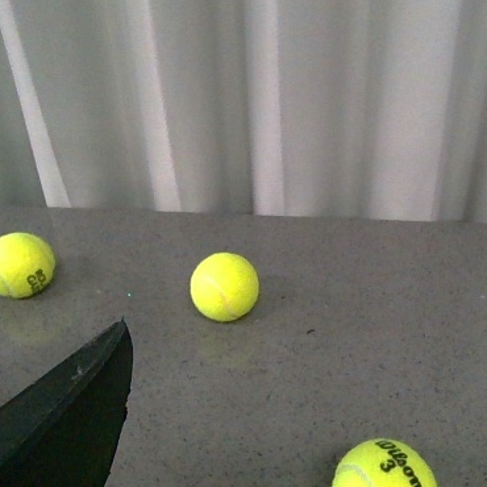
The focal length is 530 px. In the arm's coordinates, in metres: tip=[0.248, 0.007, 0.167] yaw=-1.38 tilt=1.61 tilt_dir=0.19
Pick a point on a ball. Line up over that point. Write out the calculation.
Ball: at (384, 486)
Spot straight below the gripper: below the picture
Gap right in the picture ≈ 0.036 m
Gap up in the picture ≈ 0.120 m
Picture right, in the arm's axes = (cos(yaw), sin(yaw)) = (cos(-1.38), sin(-1.38)) = (0.190, -0.982)
Picture up, in the arm's axes = (-sin(yaw), cos(yaw)) = (0.982, 0.190)
Move = gap right × picture right + gap up × picture up = 0.036 × (0.190, -0.982) + 0.120 × (0.982, 0.190) = (0.125, -0.013) m
Goal = tip + move = (0.248, 0.007) + (0.125, -0.013) = (0.373, -0.006) m
Distance to move = √(0.125² + (-0.013)²) = 0.126 m
Already lined up (within 0.02 m)? 0.126 ≥ 0.02, so no
